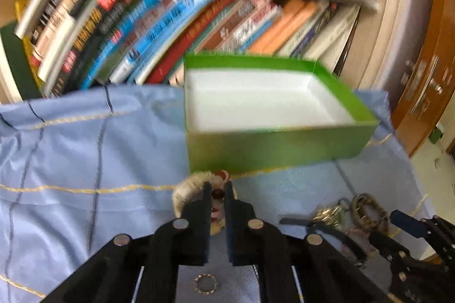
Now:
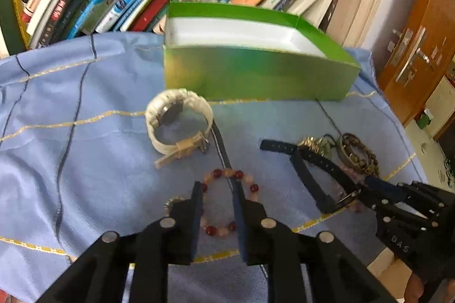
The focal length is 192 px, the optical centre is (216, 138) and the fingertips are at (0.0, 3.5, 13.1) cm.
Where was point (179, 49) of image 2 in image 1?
[200, 135]
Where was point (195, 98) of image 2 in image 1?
[219, 179]
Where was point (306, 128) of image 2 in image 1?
[322, 195]
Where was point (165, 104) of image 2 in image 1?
[192, 190]
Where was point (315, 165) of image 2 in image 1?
[329, 234]
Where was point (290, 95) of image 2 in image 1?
[308, 161]
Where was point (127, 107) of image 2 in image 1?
[149, 179]
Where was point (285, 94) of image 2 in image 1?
[304, 161]
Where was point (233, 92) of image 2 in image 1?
[254, 164]
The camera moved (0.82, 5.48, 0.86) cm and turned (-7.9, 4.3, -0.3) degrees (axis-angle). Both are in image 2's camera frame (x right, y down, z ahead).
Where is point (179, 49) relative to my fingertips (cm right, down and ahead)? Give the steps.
Same point in image 1: (200, 135)
Lens distortion: too large to triangulate
Depth by eye ≈ 15.8 cm
Right of the camera ≈ -3.4 cm
Down from the camera ≈ -8.1 cm
Offset = (right, down, depth) - fingertips = (-3.4, -8.1, 15.8) - (0.0, 3.5, 13.1) = (-3.4, -11.6, 2.7) cm
Between the fingers? no
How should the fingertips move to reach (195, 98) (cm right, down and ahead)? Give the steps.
Same point in image 1: (219, 179)
Lens distortion: small
With the camera's turn undone = (219, 179) rotated by (7.9, -4.3, 0.3) degrees = (204, 152)
Disparity in y = 152 - 98 = 54 px
Pixels from centre = 152 - 138 = 14 px
Depth = (focal length × move down - pixels from centre × move ahead) / disparity = (192 × 5.48 - 14 × 0.86) / 54 = (1052.16 - 12.04) / 54 = 1040.12 / 54 = 19.3 cm
Right of the camera = (x - centre x) × depth / focal length = (195 - 216) × 19.3 / 192 = -2.1 cm
Down from the camera = (y - centre y) × depth / focal length = (98 - 138) × 19.3 / 192 = -4.0 cm
Offset = (right, down, depth) - fingertips = (-2.1, -4.0, 19.3) - (0.0, 3.5, 13.1) = (-2.1, -7.5, 6.2) cm
Between the fingers? no
